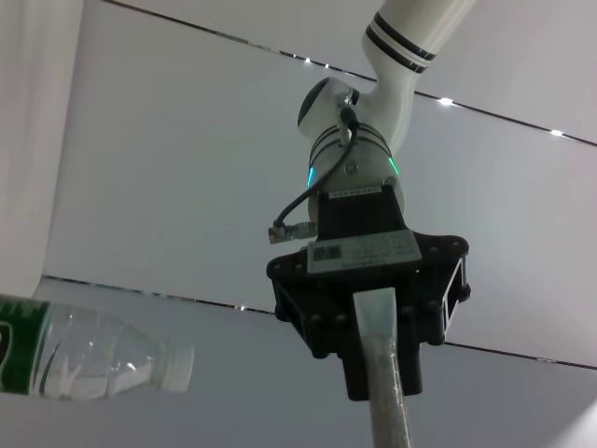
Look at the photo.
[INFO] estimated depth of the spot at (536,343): 1.020 m
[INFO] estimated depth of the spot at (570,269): 0.971 m
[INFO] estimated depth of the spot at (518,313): 0.989 m
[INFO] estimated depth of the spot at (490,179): 0.884 m
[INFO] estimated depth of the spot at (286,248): 0.882 m
